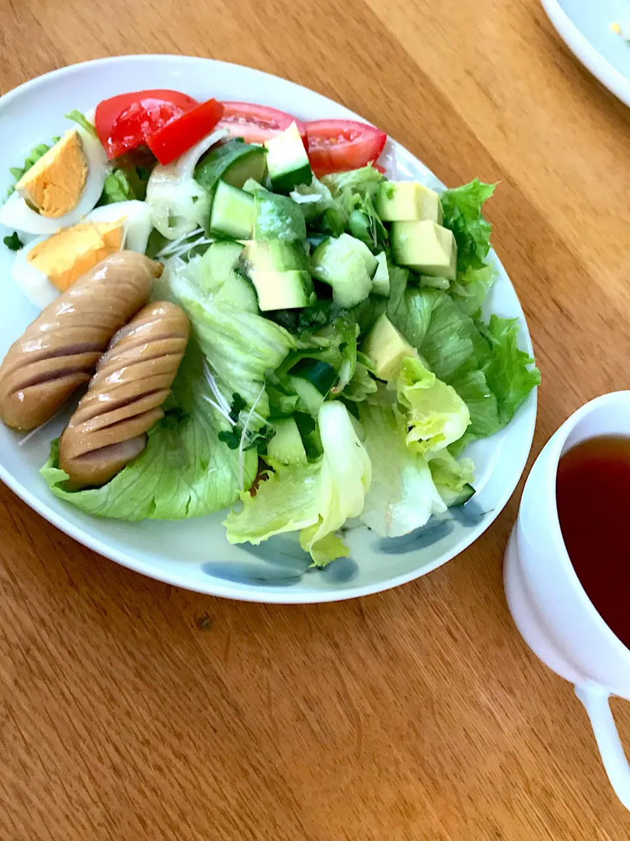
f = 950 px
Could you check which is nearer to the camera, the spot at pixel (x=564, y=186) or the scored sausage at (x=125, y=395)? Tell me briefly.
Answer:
That would be the scored sausage at (x=125, y=395).
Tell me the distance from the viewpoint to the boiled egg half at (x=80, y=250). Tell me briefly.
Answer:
Maybe 36.6 cm.
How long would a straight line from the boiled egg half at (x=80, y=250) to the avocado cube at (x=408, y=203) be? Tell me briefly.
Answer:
12.9 cm or so.
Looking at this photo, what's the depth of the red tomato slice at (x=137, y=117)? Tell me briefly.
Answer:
Around 37.3 cm.
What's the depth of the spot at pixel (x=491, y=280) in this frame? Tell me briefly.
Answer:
The camera is 39.6 cm from the spot at pixel (x=491, y=280).
